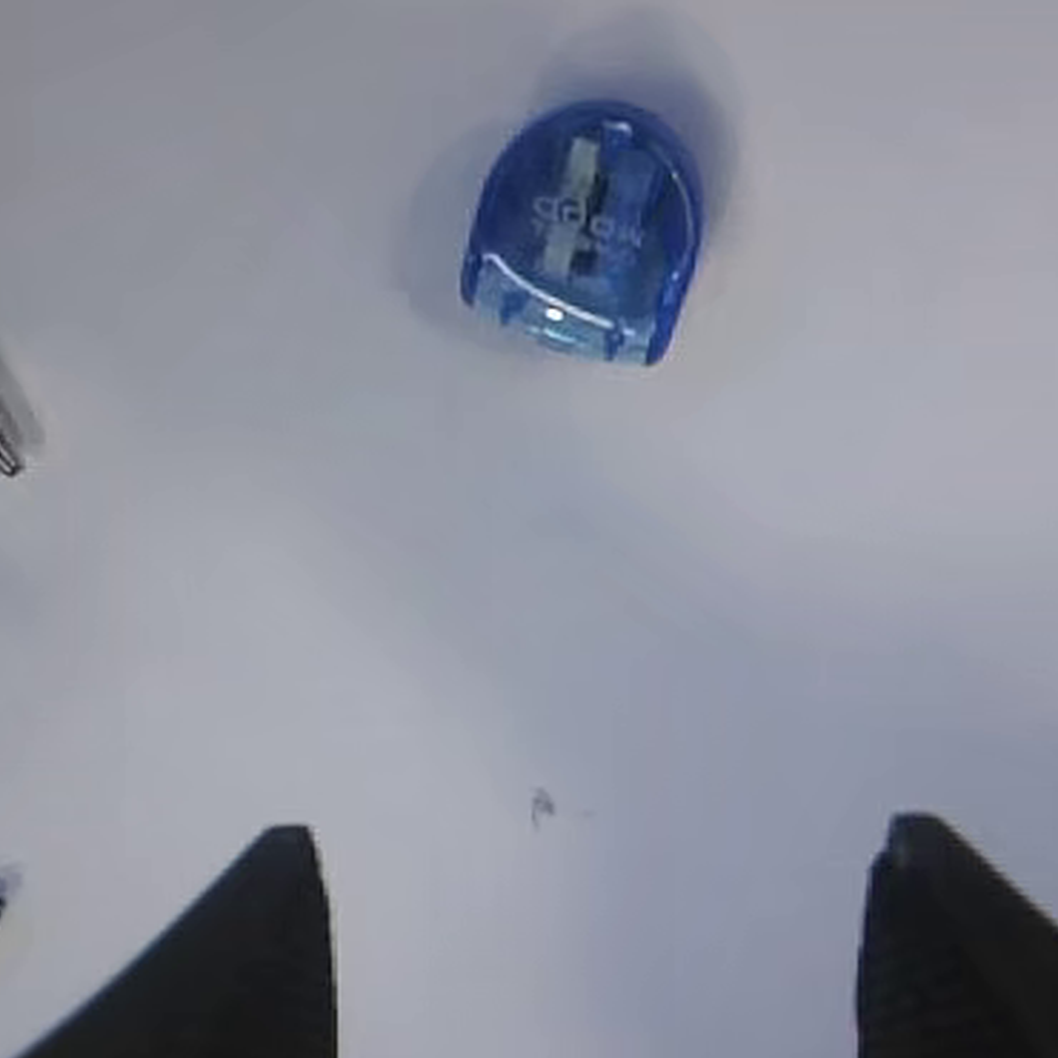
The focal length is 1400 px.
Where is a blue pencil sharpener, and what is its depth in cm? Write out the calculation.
Position in the image: (587, 230)
Endpoints: (553, 350), (624, 100)
Size in pixels = sqrt((624 - 553)**2 + (350 - 100)**2) = 260 px
Physical size ~ 4.0 cm
Depth = focal length * physical size / size in pixels = 1400 * 4.0 / 260 = 21.5 cm
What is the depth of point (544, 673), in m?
0.270
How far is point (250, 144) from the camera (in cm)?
23.9
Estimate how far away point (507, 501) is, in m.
0.258
